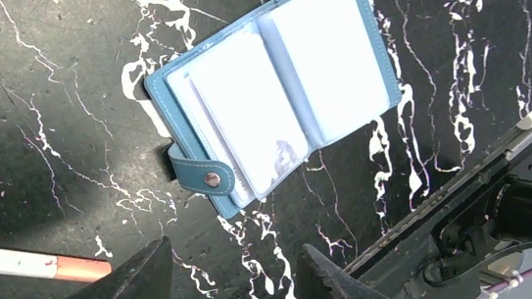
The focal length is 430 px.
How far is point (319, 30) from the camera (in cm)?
26.2
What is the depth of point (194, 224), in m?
0.27
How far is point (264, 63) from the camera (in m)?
0.26
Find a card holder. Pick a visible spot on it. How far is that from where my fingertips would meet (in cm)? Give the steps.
Where the fingertips would meet: at (230, 247), depth ≈ 14.9 cm
Card holder: at (269, 92), depth ≈ 26.6 cm
Ahead = object depth - fingertip depth = 26.6 - 14.9 = 11.7 cm
Right of the fingertips ≈ 2.3 cm
Down from the fingertips ≈ -8.3 cm
Total distance = sqrt(ahead^2 + right^2 + down^2) = sqrt(11.7^2 + 2.3^2 + (-8.3)^2) = 14.5 cm
